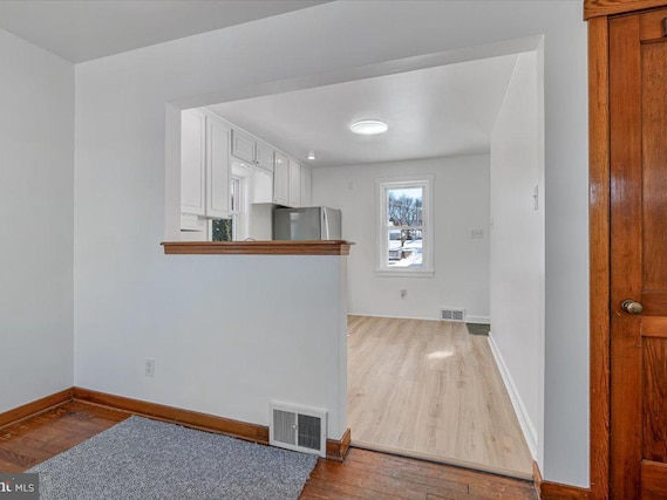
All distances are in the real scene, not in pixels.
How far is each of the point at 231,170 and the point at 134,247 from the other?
5.42 feet

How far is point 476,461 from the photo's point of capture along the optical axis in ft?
5.75

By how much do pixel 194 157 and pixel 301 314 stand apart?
2007 millimetres

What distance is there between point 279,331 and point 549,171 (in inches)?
61.1

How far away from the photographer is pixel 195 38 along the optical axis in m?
2.08

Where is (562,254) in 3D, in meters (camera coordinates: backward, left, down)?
(-1.46, -0.99, 0.02)

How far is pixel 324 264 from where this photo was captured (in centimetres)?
182

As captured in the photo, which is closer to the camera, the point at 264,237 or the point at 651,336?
the point at 651,336

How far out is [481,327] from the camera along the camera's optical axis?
15.6 feet

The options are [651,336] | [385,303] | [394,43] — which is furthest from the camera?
[385,303]

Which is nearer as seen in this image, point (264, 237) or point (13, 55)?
point (13, 55)

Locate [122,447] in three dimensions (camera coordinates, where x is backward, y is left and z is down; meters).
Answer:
(-1.83, 1.15, 1.08)

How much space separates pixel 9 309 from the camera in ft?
6.88

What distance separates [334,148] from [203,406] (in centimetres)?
349

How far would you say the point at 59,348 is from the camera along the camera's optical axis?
2366 mm

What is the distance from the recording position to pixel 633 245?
4.56 ft

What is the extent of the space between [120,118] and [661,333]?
319 cm

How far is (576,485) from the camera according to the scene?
1.45m

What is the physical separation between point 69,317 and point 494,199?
161 inches

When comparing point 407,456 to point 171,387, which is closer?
point 407,456

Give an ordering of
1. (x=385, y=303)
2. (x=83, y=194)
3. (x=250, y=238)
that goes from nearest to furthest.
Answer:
(x=83, y=194) < (x=250, y=238) < (x=385, y=303)

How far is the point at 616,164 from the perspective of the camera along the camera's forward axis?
1.40 metres

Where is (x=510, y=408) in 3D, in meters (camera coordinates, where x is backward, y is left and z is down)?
(-2.37, -1.24, 1.11)
